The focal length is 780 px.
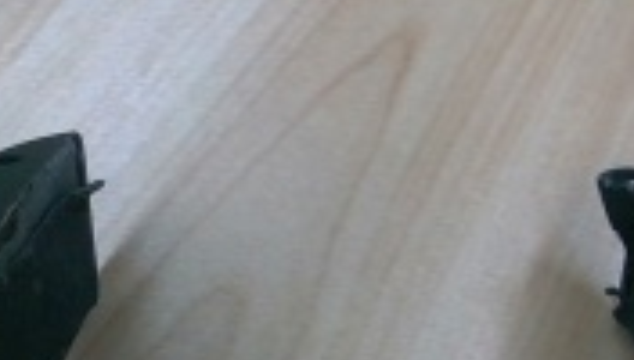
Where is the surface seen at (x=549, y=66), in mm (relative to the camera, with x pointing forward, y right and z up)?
(124, 36, 18)

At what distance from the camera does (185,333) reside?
10.3cm

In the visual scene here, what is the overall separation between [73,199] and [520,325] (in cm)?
6.0

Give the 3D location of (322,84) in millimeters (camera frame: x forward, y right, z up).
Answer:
(120, 1, 15)

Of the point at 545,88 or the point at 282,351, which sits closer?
the point at 282,351

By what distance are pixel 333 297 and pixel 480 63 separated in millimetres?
45

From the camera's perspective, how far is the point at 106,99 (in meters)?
0.117

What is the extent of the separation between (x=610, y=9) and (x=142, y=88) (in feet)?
0.252

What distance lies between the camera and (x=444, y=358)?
103mm

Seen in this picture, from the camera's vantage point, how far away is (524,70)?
12.4cm

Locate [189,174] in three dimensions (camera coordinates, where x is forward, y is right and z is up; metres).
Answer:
(0.113, -0.018, 0.001)

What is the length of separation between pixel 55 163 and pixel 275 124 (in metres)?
0.039

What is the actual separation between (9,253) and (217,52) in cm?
5.8

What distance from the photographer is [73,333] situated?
0.094 meters

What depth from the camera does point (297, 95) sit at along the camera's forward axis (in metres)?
0.119

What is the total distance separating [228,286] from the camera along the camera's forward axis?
0.347ft

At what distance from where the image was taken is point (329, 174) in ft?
0.373

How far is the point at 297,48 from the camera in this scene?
0.123m

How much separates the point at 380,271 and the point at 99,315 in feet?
0.126

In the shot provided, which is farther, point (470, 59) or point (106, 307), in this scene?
point (470, 59)
